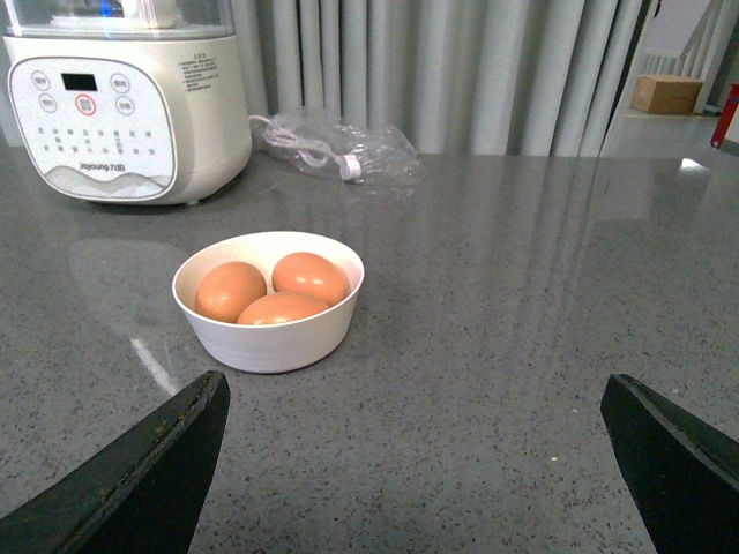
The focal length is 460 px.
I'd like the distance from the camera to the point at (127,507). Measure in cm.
6.6 cm

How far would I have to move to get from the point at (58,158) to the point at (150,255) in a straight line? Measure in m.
0.148 m

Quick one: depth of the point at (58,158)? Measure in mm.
443 mm

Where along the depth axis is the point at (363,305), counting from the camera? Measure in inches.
13.7 in

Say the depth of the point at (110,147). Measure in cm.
43.4 cm

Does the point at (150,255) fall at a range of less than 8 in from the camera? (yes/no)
no

